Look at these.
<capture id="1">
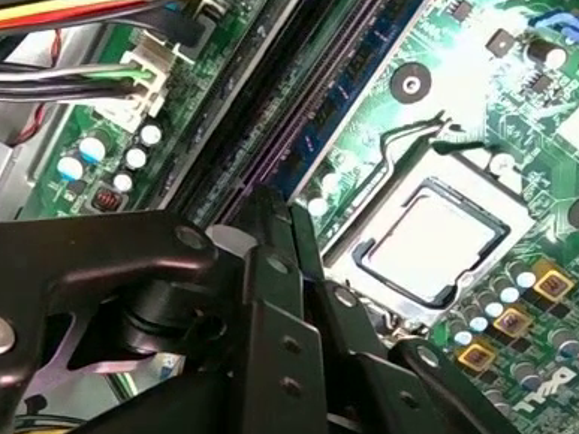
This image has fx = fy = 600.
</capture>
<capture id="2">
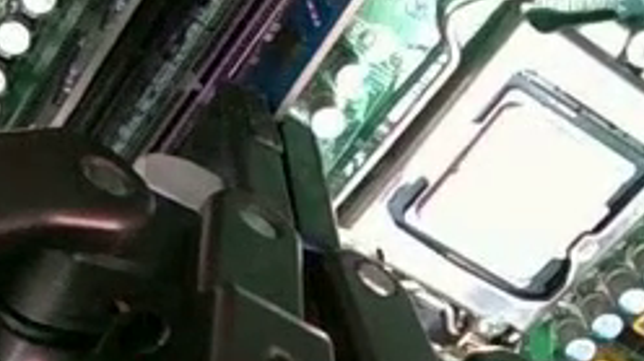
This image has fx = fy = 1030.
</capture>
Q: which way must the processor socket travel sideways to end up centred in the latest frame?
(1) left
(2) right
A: (1)
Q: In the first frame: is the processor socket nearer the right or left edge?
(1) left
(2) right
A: (2)
